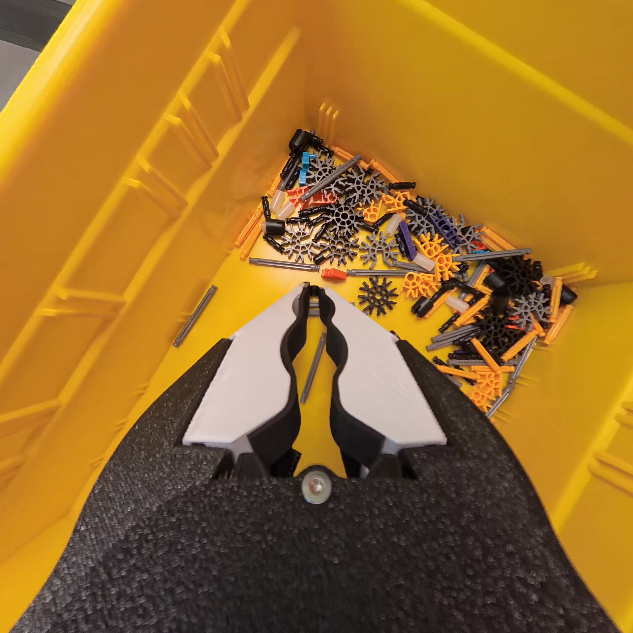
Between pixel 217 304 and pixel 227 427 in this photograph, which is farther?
pixel 217 304

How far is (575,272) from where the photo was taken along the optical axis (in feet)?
0.452

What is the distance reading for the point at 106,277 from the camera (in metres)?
0.093

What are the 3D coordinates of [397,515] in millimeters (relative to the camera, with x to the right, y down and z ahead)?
(15, 36, 48)

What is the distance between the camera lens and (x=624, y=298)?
0.128 meters

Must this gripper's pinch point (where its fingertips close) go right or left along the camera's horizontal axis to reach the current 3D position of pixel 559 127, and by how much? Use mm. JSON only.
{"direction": "right", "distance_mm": 84}

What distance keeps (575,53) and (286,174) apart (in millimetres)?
119

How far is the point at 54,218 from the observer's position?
0.227 ft

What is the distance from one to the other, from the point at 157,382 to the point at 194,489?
0.122 metres

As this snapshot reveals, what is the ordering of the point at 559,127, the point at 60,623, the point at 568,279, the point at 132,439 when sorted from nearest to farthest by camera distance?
the point at 60,623
the point at 132,439
the point at 559,127
the point at 568,279

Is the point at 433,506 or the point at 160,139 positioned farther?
the point at 160,139

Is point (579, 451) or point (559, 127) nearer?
point (559, 127)

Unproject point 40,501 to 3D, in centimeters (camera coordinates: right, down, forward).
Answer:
(-12.7, 8.5, 12.2)

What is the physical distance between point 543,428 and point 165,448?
6.40 inches

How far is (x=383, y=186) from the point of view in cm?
15.0

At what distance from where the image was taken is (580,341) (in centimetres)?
13.6

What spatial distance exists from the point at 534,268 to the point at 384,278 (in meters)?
0.084

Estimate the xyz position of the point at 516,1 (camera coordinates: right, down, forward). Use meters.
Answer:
(0.054, -0.086, 0.072)

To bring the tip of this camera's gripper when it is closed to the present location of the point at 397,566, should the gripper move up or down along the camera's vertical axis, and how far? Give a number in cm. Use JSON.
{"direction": "down", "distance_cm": 5.4}

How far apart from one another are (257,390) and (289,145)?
0.448 feet

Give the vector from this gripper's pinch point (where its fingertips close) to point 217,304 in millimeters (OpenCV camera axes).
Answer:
(-57, 8, 2)

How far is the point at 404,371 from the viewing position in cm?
8.3

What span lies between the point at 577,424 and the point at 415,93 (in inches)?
6.20

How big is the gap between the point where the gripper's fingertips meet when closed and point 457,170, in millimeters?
91

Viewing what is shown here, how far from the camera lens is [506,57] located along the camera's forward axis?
0.083m

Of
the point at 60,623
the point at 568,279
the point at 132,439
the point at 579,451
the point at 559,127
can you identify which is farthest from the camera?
the point at 568,279

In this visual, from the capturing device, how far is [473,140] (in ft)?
0.363
